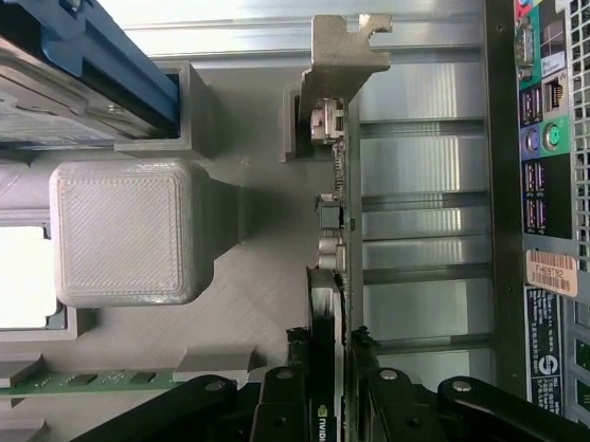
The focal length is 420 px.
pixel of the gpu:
(331, 305)
